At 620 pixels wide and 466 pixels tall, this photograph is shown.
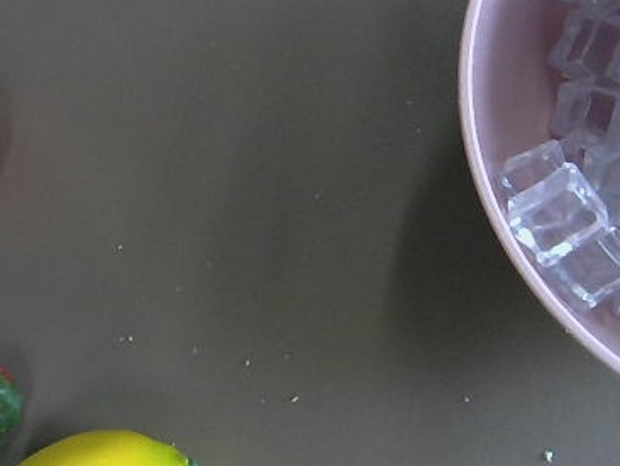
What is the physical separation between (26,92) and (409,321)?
0.197 metres

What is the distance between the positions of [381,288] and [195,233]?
0.268ft

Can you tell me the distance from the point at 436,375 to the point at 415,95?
113 mm

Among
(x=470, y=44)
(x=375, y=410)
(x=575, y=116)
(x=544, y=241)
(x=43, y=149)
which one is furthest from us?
(x=43, y=149)

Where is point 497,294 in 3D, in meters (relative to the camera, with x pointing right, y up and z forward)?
(0.073, -0.024, 0.318)

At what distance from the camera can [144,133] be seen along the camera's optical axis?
338mm

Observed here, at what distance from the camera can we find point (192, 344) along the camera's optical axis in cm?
32.9

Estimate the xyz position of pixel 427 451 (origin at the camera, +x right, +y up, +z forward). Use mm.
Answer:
(46, -86, 316)

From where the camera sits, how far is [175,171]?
13.19 inches

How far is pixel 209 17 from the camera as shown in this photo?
33.9 cm

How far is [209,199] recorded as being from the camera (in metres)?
0.333

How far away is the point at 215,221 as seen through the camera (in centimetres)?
33.2

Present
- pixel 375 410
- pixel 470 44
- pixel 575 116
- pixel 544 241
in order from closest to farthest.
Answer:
1. pixel 470 44
2. pixel 544 241
3. pixel 575 116
4. pixel 375 410

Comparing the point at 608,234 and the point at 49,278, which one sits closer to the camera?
the point at 608,234

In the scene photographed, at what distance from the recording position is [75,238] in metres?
0.338

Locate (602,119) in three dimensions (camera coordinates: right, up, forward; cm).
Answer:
(10.3, 4.1, 28.6)

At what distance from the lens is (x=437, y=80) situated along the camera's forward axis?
1.069ft

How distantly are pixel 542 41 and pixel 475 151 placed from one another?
9.3 cm

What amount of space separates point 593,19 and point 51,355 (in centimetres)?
25.3

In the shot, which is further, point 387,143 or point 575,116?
point 387,143

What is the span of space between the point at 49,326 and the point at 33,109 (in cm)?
9.8

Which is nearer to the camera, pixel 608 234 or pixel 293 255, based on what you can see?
pixel 608 234

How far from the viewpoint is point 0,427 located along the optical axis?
1.037 feet
